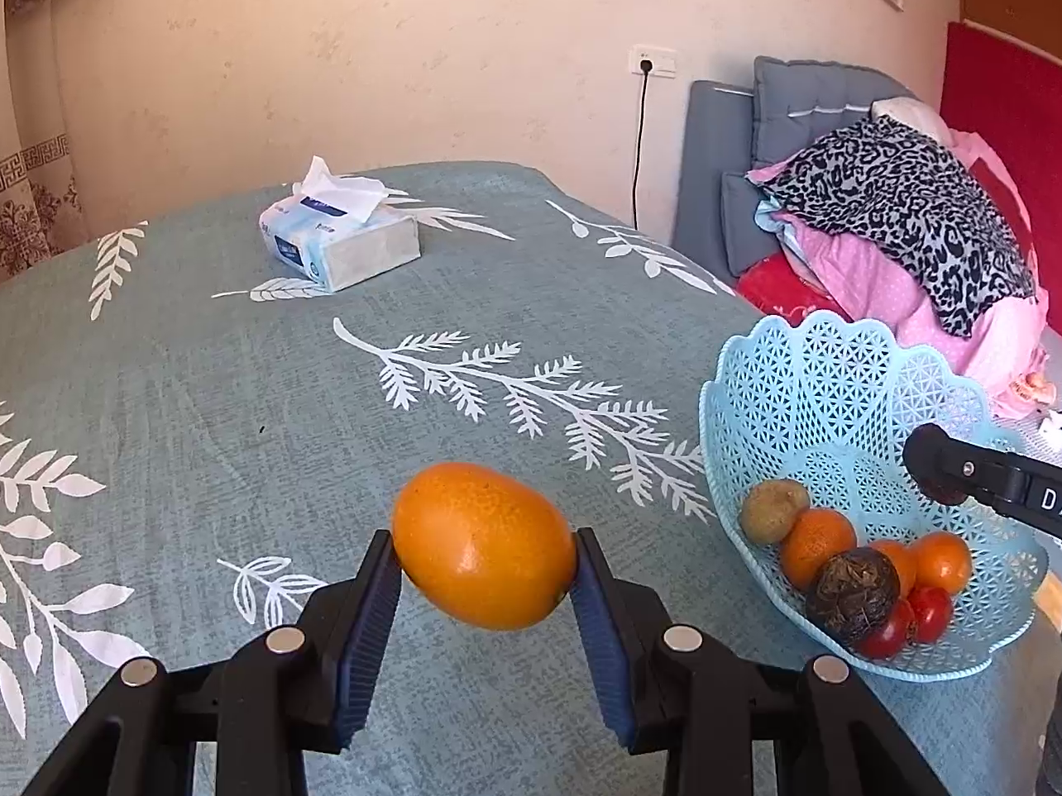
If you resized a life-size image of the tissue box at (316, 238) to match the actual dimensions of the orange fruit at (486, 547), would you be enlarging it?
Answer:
no
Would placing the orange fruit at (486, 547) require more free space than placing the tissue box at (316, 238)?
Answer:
no
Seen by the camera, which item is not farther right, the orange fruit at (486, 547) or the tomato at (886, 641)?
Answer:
the orange fruit
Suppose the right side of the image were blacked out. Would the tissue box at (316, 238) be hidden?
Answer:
no
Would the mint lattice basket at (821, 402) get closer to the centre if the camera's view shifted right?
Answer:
yes
